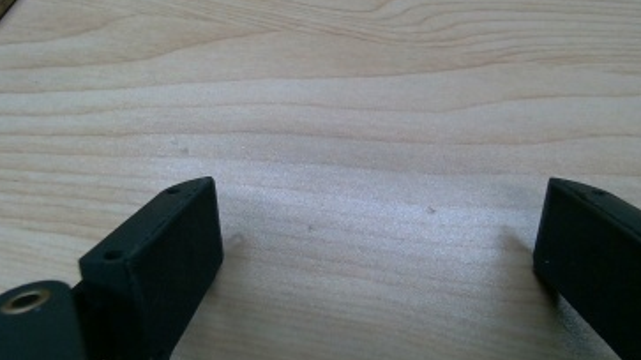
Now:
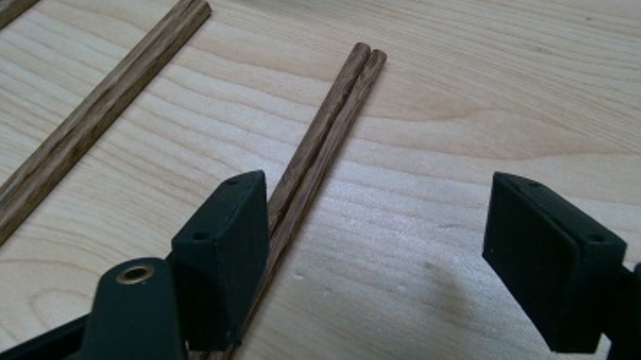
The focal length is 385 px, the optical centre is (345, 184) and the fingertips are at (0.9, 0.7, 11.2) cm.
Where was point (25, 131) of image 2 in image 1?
out of view
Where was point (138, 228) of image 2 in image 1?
out of view
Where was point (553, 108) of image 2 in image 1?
[199, 3]
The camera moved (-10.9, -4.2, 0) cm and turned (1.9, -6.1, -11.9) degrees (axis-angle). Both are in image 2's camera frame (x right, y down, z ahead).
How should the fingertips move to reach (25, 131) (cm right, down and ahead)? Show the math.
Same point in image 1: out of view, so can't triangulate
Depth ≈ 14.9 cm
Right of the camera = (x - centre x) * depth / focal length = (25 - 345) * 14.9 / 385 = -12.4 cm
Down from the camera = (y - centre y) * depth / focal length = (131 - 184) * 14.9 / 385 = -2.1 cm
From the fingertips = (right, down, depth) - fingertips = (-12.4, -2.1, 14.9) - (0.9, 0.7, 11.2) = (-13.3, -2.8, 3.7) cm
Is that point where the fingertips would close? no
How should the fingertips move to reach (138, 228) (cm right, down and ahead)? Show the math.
Same point in image 1: out of view, so can't triangulate
Depth ≈ 12.9 cm
Right of the camera = (x - centre x) * depth / focal length = (138 - 345) * 12.9 / 385 = -6.9 cm
Down from the camera = (y - centre y) * depth / focal length = (228 - 184) * 12.9 / 385 = 1.5 cm
From the fingertips = (right, down, depth) - fingertips = (-6.9, 1.5, 12.9) - (0.9, 0.7, 11.2) = (-7.8, 0.8, 1.7) cm
Is that point where the fingertips would close? no
